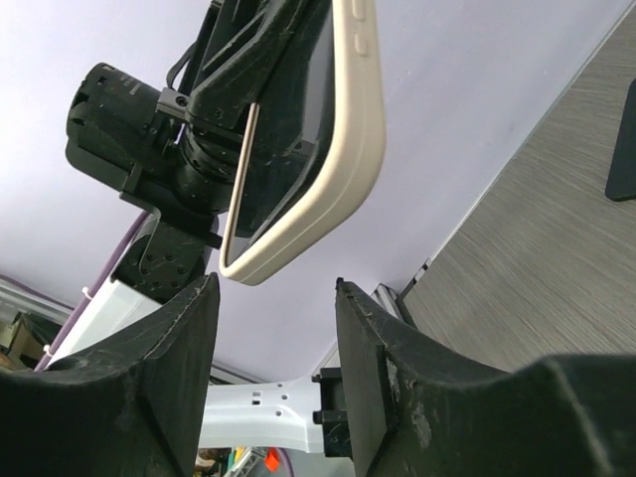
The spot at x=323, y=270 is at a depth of 74 centimeters.
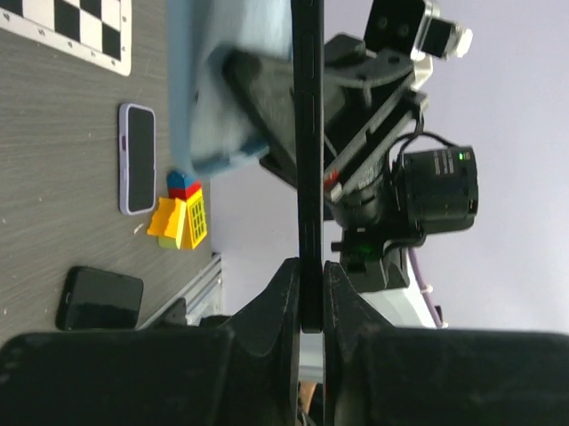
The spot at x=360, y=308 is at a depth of 9 centimeters.
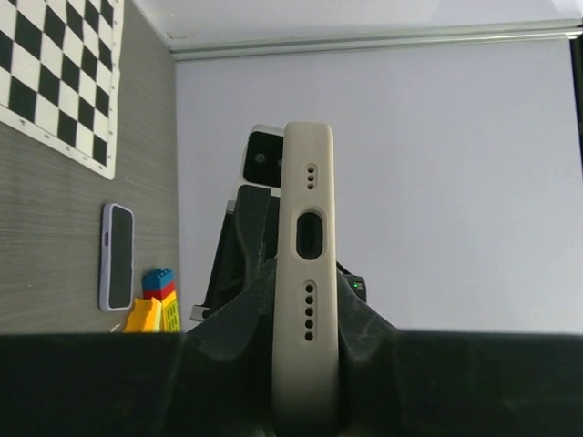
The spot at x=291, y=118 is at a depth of 91 centimeters.
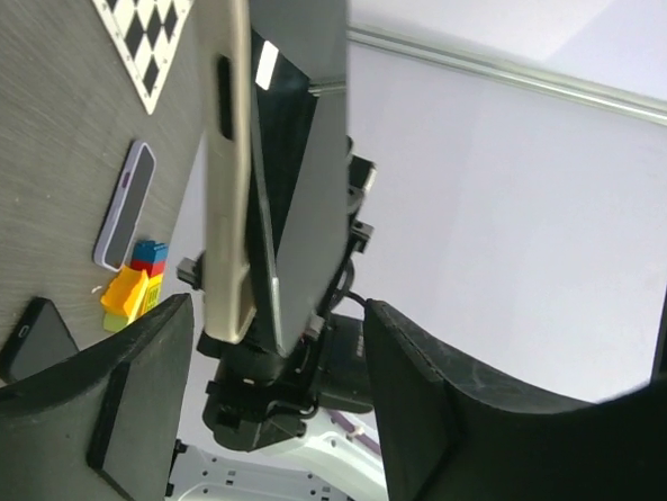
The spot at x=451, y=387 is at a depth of 8 centimeters.
